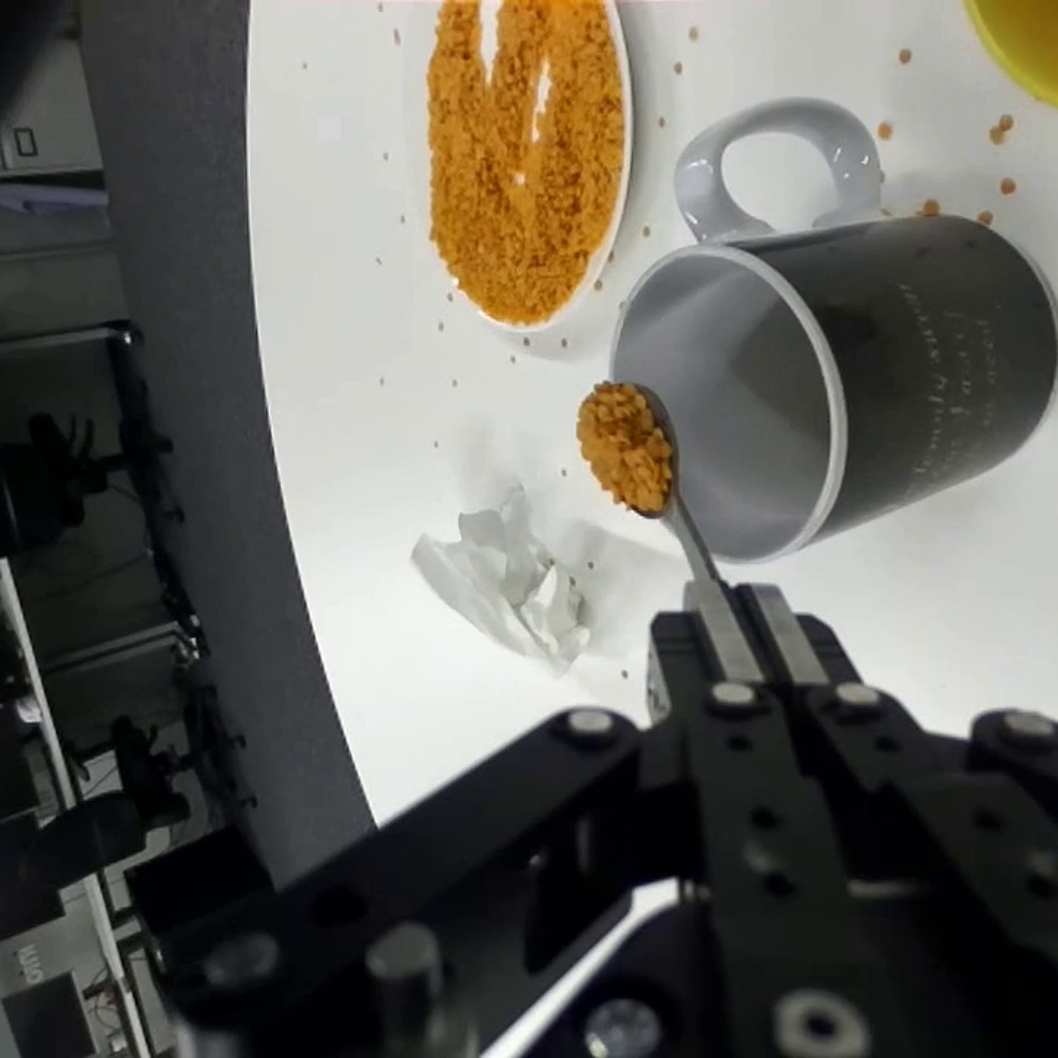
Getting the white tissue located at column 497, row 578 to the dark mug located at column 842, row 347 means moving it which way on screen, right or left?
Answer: Right
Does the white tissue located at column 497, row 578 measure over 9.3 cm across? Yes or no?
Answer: No
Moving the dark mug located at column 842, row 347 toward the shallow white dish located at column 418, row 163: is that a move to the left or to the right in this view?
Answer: Left
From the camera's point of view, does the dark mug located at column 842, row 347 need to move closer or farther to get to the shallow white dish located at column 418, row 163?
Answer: Farther
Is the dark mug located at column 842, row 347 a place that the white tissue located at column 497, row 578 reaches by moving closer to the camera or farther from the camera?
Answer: Closer
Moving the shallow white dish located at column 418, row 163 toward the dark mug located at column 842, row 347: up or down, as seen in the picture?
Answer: Down
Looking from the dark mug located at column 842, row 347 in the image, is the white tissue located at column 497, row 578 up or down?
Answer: Down
